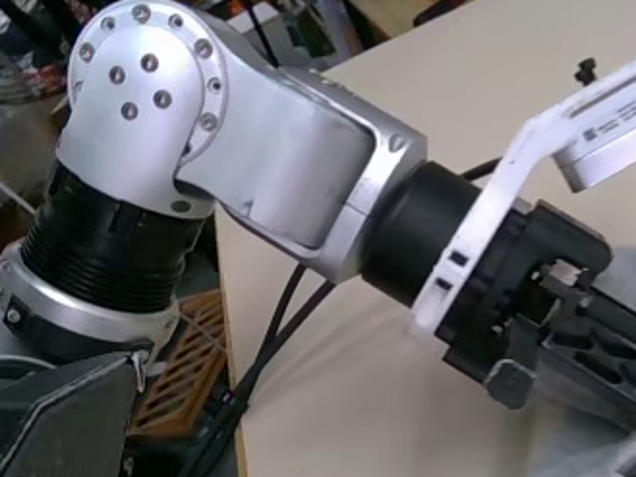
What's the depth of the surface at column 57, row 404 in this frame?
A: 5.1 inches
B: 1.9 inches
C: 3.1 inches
C

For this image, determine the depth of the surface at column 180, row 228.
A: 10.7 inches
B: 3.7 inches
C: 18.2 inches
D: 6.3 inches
A

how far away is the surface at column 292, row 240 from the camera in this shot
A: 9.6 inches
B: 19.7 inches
A

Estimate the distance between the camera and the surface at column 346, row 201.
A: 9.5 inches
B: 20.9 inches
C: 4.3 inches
A

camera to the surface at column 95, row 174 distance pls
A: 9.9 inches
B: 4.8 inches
A

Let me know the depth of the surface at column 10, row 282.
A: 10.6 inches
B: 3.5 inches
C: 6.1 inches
A

